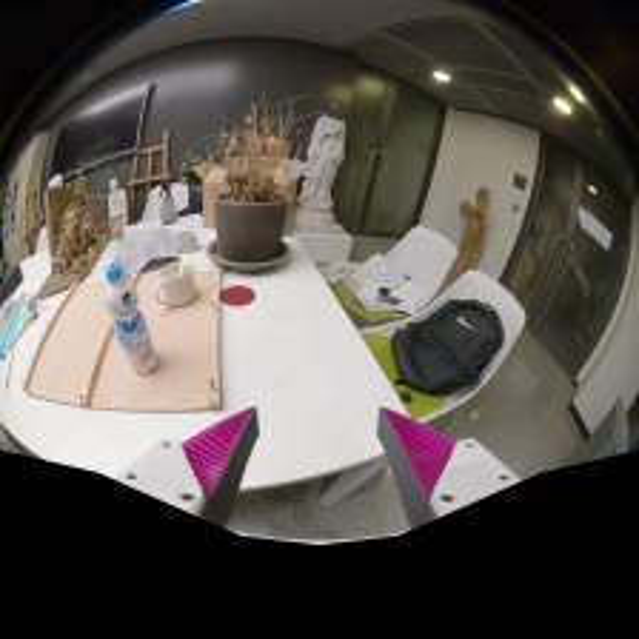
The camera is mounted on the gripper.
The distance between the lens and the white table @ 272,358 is 469 mm.
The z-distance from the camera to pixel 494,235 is 2715 mm.
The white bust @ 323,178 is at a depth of 2124 mm.
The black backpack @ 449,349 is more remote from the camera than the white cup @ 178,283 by 330 mm.
